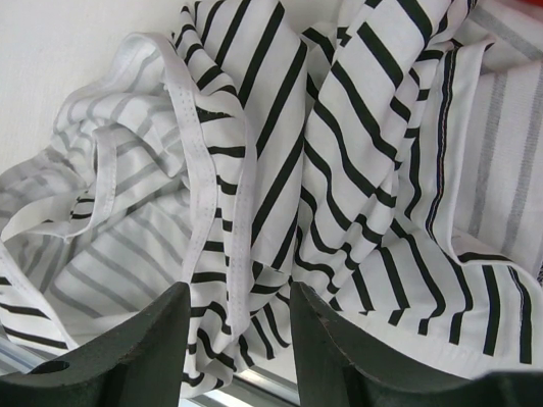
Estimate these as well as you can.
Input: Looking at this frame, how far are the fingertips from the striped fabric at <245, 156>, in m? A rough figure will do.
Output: 0.07
